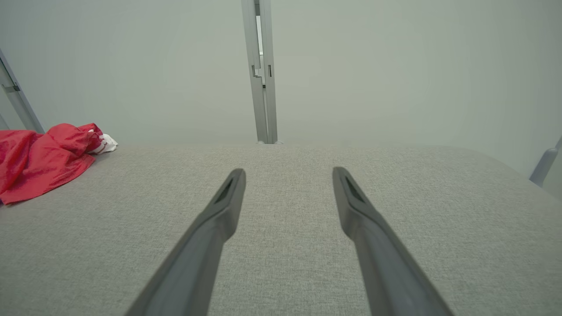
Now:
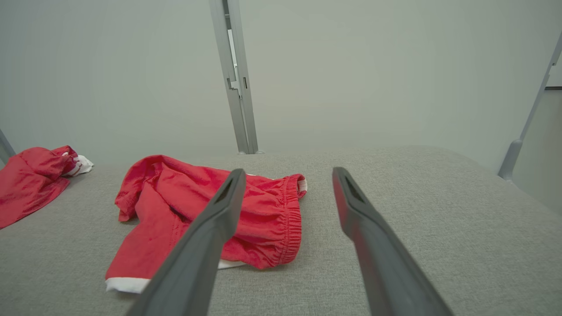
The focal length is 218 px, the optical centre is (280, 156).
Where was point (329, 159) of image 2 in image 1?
[355, 154]
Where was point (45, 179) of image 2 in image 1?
[69, 153]
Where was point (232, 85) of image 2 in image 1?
[257, 72]
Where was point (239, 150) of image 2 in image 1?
[258, 139]
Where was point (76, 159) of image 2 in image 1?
[101, 137]
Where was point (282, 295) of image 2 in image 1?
[309, 291]
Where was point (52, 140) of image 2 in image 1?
[78, 118]
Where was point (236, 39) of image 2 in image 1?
[264, 26]
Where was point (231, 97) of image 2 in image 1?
[254, 84]
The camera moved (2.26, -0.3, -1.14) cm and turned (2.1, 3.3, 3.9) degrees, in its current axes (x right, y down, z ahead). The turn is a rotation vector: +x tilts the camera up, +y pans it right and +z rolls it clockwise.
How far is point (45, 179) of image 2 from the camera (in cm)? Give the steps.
In image 1: (69, 153)
Lens distortion: too large to triangulate
Estimated depth ~ 37.9 cm
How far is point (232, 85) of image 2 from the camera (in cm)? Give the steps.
In image 1: (257, 72)
Lens distortion: small
With the camera's turn undone = (257, 72) rotated by (-2.1, -3.3, -3.9) degrees = (239, 83)
Disparity in x = 239 - 232 = 7 px, too small to triangulate
Estimated depth ~ 70.9 cm
